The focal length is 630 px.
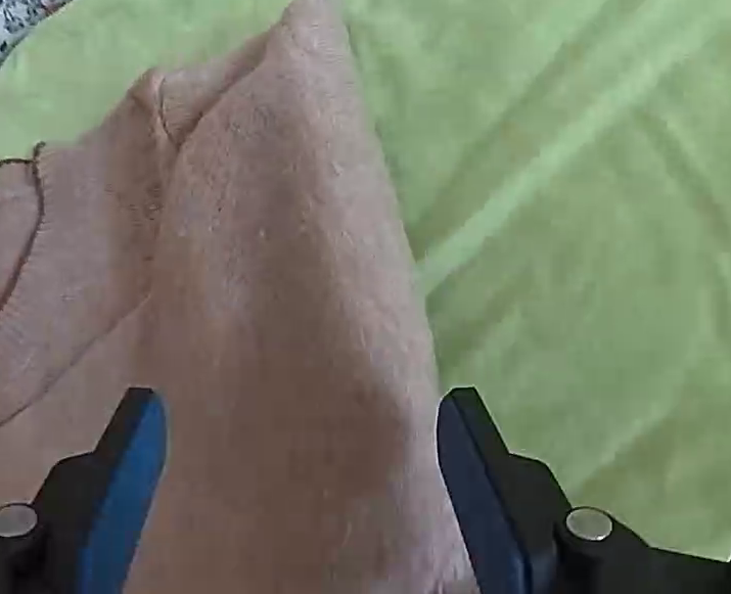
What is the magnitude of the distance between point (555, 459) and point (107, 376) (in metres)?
0.180

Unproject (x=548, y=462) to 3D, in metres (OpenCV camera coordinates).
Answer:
(0.046, 0.041, 0.149)

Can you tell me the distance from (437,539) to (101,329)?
0.177 metres

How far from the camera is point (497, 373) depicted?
163 millimetres

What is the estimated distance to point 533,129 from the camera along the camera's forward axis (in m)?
0.169

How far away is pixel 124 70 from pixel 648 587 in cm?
29.1

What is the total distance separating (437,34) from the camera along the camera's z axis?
19.0 cm

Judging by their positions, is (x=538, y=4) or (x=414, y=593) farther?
(x=538, y=4)

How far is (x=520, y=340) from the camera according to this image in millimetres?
161

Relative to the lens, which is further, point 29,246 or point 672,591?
point 29,246

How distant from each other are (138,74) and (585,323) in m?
0.227

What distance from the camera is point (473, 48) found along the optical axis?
0.183m

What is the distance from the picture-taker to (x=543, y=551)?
0.078 metres

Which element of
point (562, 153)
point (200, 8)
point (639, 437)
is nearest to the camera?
point (639, 437)

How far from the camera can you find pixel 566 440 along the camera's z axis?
14.8 centimetres

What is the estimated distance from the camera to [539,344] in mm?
158

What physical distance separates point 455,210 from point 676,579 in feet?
0.408

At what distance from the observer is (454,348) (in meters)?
0.172

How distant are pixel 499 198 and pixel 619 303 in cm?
4.5

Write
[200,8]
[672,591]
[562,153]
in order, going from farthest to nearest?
[200,8]
[562,153]
[672,591]

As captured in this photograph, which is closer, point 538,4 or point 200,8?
point 538,4

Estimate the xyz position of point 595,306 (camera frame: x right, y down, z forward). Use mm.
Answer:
(58, 3, 152)

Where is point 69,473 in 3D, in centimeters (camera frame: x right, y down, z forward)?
(-4.5, 2.8, 8.7)
